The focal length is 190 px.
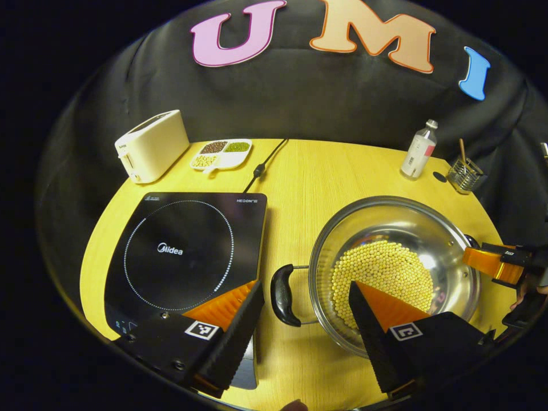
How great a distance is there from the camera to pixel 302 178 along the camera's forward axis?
385 millimetres

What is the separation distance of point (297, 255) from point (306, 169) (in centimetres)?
23.6

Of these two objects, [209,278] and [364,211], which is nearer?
[209,278]

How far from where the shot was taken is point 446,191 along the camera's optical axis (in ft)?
1.084

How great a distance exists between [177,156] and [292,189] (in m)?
0.379

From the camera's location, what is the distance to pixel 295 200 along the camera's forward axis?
0.339 m

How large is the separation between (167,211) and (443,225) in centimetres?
45.2

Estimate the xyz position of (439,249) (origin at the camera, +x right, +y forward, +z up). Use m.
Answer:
(0.260, 0.193, -0.082)

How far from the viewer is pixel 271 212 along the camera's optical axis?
32.2 centimetres

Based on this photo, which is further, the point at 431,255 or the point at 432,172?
the point at 432,172

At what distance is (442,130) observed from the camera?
0.337 m

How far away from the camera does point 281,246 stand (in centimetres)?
27.4

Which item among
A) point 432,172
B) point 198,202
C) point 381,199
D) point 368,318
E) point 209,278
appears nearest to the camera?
point 368,318

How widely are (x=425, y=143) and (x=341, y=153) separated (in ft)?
0.760

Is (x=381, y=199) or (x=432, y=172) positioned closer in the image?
(x=381, y=199)

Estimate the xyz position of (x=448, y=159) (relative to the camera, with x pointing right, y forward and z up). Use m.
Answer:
(0.623, 0.412, 0.204)

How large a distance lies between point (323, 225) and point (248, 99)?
42.6 cm

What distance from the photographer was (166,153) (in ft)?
1.413

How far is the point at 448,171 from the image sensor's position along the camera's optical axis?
39.0cm

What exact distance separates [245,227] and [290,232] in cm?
8.2

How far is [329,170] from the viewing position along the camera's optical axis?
0.401 meters

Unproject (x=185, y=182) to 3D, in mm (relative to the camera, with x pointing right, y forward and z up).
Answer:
(-220, 412, 62)

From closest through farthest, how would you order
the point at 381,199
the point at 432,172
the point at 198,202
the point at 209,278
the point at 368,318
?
1. the point at 368,318
2. the point at 209,278
3. the point at 381,199
4. the point at 198,202
5. the point at 432,172
